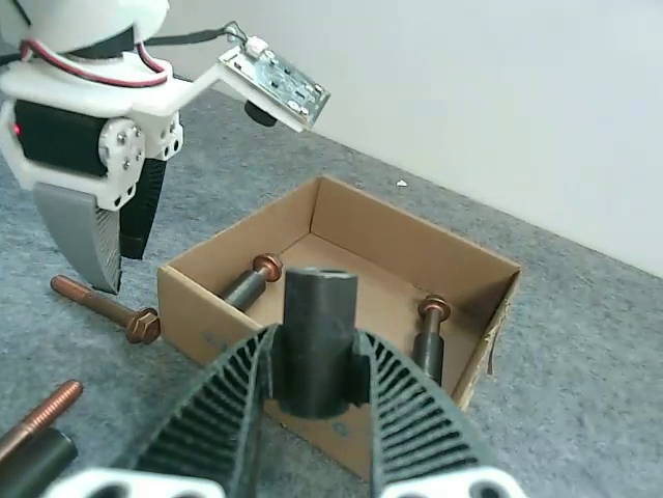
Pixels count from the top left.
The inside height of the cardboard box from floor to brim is 5 centimetres.
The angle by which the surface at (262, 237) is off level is 88 degrees.
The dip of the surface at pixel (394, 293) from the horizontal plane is 2 degrees.
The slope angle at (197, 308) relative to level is 90 degrees.
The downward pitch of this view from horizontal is 36 degrees.
